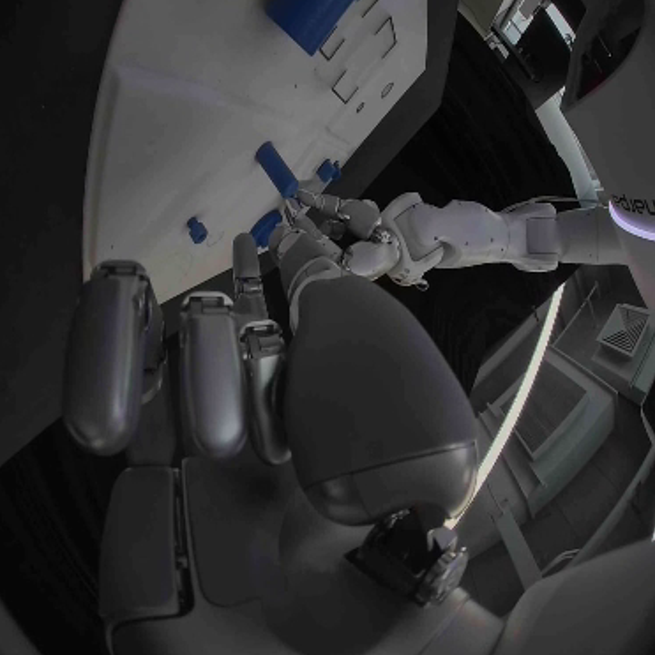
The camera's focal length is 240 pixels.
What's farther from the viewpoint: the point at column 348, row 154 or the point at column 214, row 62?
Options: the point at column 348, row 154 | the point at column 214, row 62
the point at column 348, row 154
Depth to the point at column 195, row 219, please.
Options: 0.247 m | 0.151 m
0.151 m
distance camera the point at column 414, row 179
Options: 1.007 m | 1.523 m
1.007 m
